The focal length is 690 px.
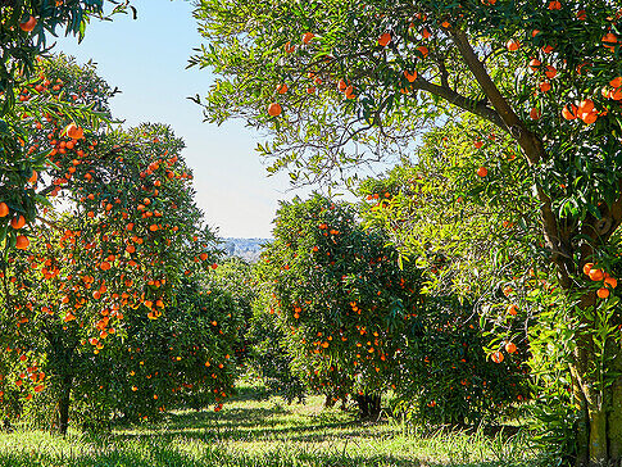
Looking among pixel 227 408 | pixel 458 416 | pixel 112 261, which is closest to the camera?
pixel 112 261

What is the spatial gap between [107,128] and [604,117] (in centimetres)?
478

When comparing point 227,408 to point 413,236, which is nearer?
point 413,236

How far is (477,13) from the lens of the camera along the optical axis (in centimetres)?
512

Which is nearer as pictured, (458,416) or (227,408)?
(458,416)

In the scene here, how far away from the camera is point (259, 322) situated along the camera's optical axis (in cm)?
1785

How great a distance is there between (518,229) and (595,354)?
4.16 feet

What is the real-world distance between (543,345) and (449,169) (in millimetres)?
1809

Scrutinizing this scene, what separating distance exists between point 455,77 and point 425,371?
22.1 ft

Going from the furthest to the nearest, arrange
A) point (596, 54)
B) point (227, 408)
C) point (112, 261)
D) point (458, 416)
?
1. point (227, 408)
2. point (458, 416)
3. point (112, 261)
4. point (596, 54)

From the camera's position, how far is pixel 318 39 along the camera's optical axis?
5.24 metres

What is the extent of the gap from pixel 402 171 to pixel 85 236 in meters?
3.56

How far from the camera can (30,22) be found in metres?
3.12

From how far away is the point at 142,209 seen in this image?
7.00 metres

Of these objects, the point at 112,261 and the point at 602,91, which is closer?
the point at 602,91

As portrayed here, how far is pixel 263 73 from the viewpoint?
581cm

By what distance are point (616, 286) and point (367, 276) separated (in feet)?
23.9

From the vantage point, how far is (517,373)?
40.0 feet

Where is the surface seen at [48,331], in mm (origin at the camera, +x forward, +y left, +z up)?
(10630, 4246, -1591)

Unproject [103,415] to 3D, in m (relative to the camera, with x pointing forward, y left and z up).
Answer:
(13.13, 4.08, -3.55)

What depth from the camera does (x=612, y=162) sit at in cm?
518

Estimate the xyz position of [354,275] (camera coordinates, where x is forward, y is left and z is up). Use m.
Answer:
(13.17, -0.72, -0.75)

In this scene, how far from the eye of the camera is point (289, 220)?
45.7ft
